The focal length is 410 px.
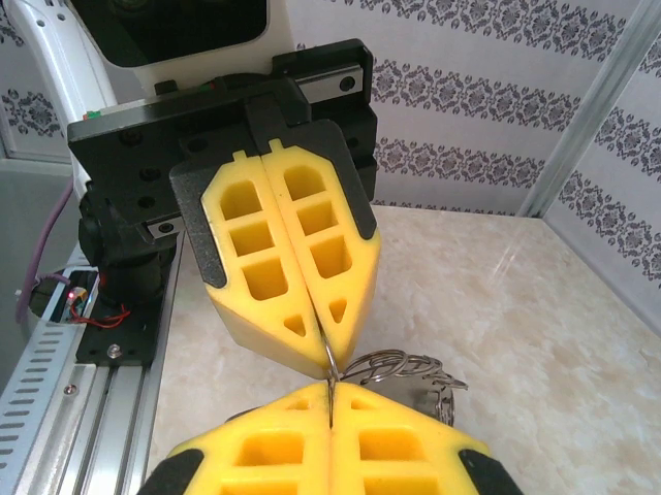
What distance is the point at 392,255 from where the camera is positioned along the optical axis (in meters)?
0.64

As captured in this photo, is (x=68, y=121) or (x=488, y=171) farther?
(x=488, y=171)

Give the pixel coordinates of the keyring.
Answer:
(413, 369)

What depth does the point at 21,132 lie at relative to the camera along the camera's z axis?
0.63 m

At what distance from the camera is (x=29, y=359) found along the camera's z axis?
0.38 m

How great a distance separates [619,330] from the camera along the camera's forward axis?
1.999 ft

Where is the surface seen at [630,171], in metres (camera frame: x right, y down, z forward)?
(0.538, -0.144, 0.721)

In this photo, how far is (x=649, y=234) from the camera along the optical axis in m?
0.68

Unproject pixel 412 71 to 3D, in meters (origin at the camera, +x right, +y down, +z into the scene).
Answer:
(0.138, -0.305, 0.683)

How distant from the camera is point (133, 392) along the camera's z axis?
0.38 meters

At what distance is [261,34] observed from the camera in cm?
12.3

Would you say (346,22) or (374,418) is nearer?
(374,418)

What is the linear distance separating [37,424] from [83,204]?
0.19 m

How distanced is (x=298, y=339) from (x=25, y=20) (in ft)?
1.41

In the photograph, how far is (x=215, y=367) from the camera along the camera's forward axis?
418 mm

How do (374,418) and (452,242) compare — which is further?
(452,242)

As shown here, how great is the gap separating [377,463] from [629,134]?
0.89 m

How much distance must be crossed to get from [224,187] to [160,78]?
47 millimetres
